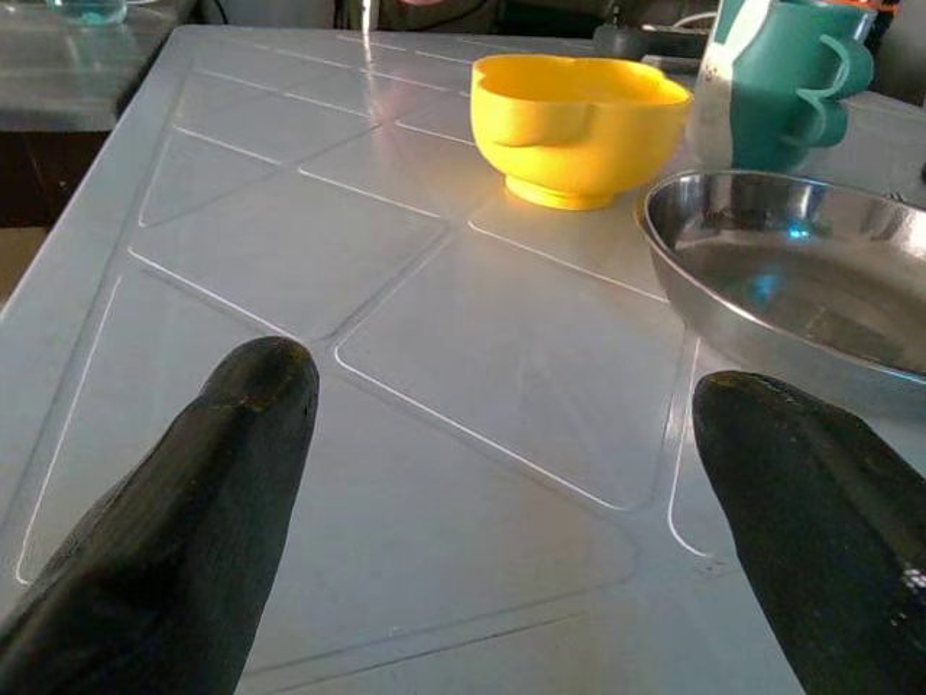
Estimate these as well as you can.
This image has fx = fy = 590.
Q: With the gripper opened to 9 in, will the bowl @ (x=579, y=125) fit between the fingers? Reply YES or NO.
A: YES
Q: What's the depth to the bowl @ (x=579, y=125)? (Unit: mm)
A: 247
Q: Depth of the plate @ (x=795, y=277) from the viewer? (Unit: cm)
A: 25.1
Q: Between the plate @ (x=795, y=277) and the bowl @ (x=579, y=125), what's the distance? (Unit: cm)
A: 11.3
